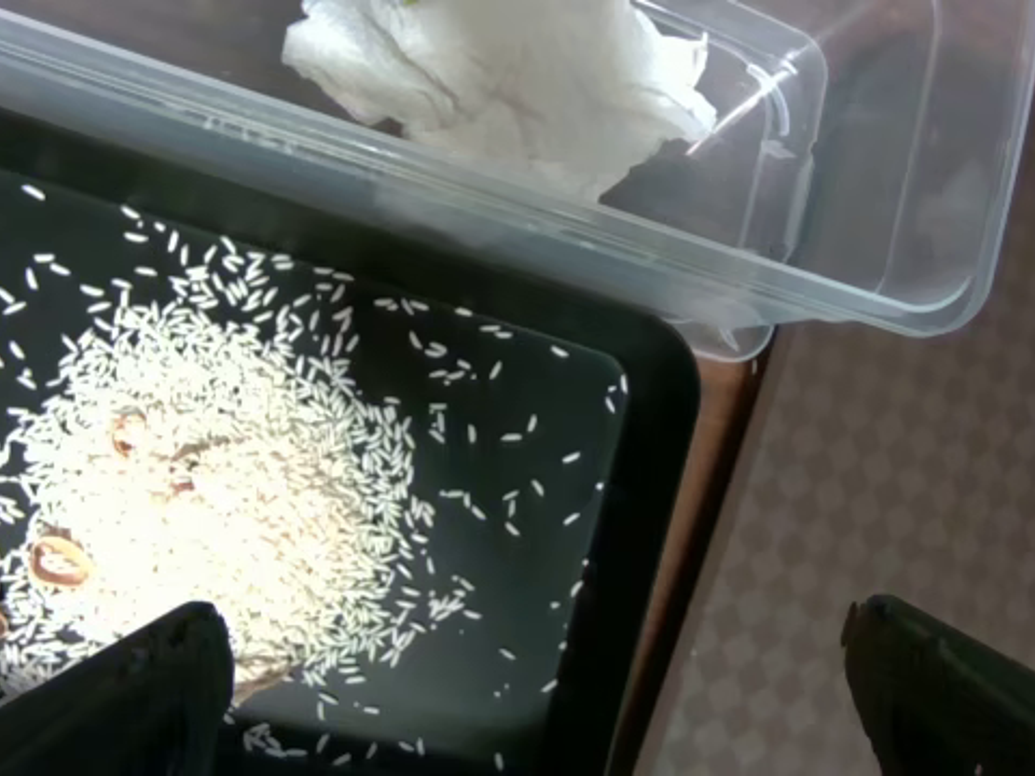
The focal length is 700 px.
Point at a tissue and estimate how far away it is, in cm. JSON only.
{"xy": [535, 85], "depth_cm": 23.5}
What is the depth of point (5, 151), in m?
0.217
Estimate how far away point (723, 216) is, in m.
0.280
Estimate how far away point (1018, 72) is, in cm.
19.1
